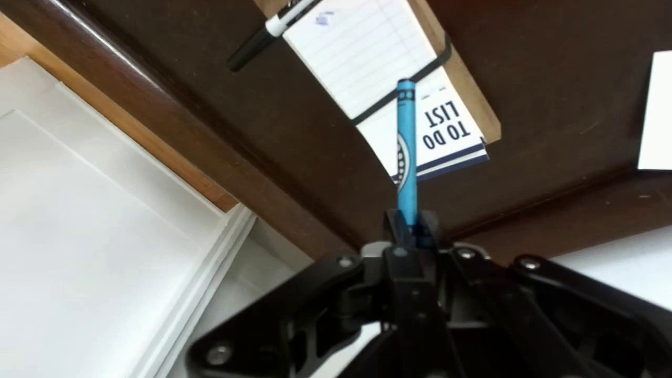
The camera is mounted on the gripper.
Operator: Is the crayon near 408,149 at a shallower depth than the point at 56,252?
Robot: yep
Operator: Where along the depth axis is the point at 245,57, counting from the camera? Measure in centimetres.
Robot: 26.1 cm
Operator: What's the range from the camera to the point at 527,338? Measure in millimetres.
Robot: 81 mm
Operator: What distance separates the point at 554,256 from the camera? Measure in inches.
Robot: 11.5 in
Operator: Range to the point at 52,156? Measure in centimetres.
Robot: 125.3 cm
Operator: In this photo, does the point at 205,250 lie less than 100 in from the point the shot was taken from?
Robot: yep
